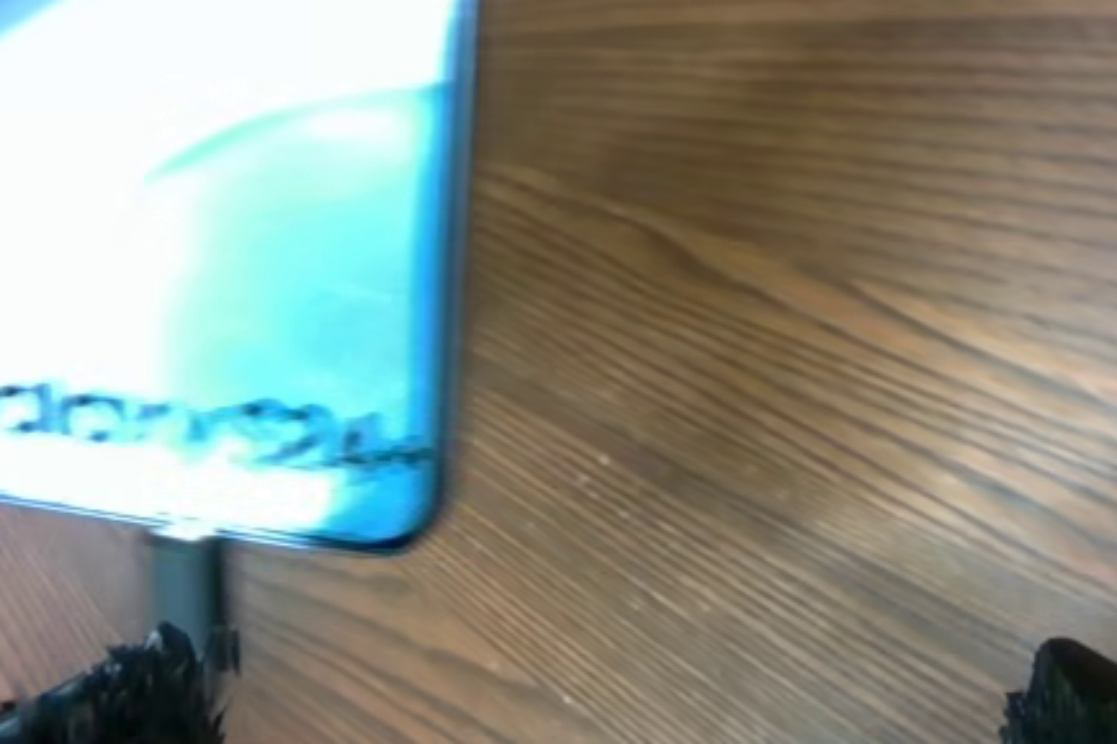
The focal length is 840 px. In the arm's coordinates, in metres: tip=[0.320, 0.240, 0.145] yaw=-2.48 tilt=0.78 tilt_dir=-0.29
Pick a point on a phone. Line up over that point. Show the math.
Phone: at (184, 114)
Where the gripper would land: (915, 595)
Error right in the image ≈ -0.041 m
Error up in the image ≈ 0.063 m
Image right, in the arm's axes = (cos(yaw), sin(yaw)) = (cos(-2.48), sin(-2.48)) = (-0.789, -0.614)
Image up, in the arm's axes = (-sin(yaw), cos(yaw)) = (0.614, -0.789)
Move = error right × image right + error up × image up = -0.041 × (-0.789, -0.614) + 0.063 × (0.614, -0.789) = (0.071, -0.025) m
New position = tip + move = (0.320, 0.240) + (0.071, -0.025) = (0.391, 0.215) m
Distance to move = √(0.071² + (-0.025)²) = 0.075 m
Already lined up (within 0.02 m)? 0.075 ≥ 0.02, so no
